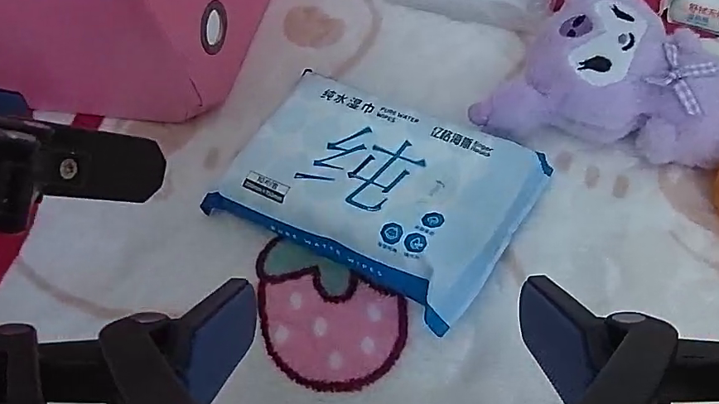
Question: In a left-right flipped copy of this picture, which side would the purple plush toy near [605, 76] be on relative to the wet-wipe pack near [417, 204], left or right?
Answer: left

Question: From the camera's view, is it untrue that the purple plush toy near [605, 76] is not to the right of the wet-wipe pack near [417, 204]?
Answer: yes

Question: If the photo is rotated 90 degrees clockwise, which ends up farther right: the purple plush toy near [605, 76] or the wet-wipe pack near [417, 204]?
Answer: the purple plush toy

